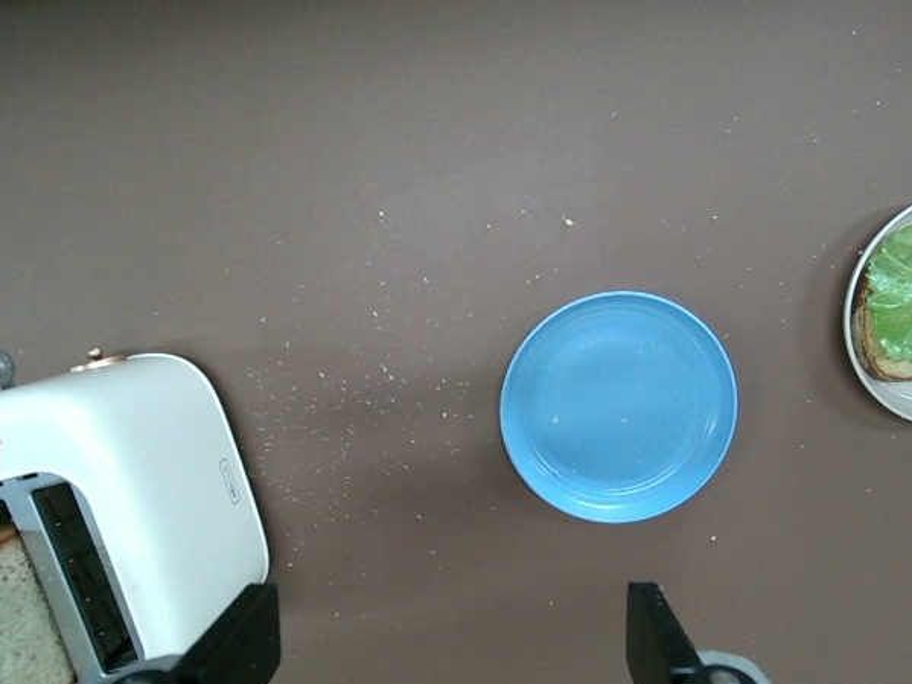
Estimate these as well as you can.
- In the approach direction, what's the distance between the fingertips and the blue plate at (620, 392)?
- 345mm
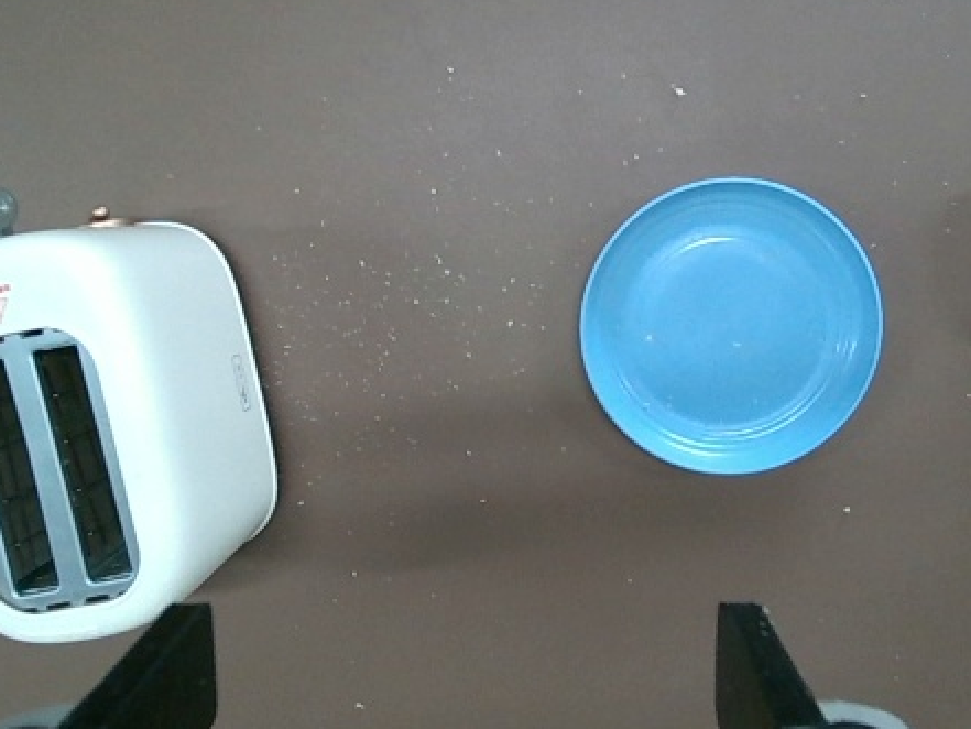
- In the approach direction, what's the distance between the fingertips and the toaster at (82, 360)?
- 277mm
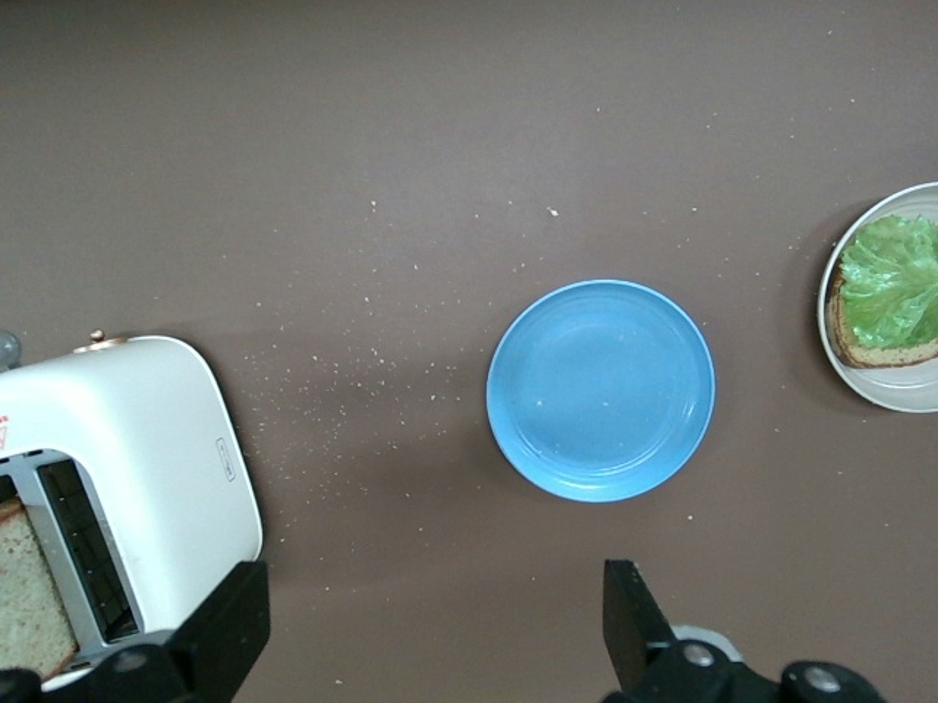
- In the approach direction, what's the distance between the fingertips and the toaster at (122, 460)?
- 192mm
